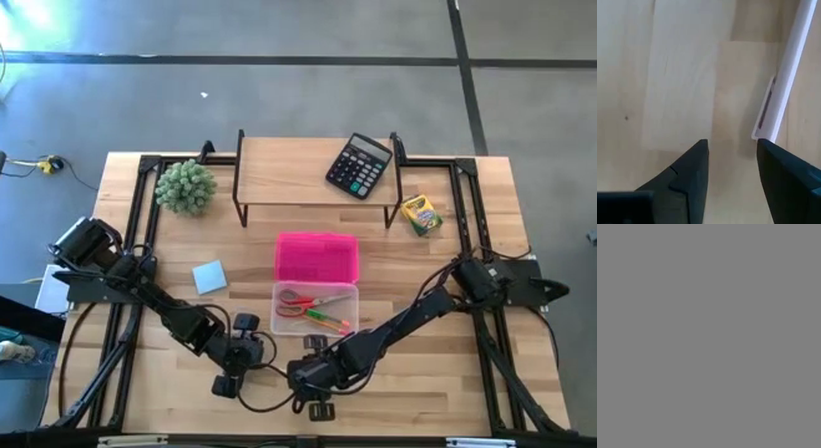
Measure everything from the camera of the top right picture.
Prompt: If I'm looking through this camera, how far away is point (685, 78) in inches?
Response: around 5.2 inches

Prompt: Camera-wise, point (791, 87) or point (625, 26), which is closer?
Response: point (791, 87)

Prompt: From this vantage point, how far off is point (760, 131) in inches?
Response: around 4.8 inches

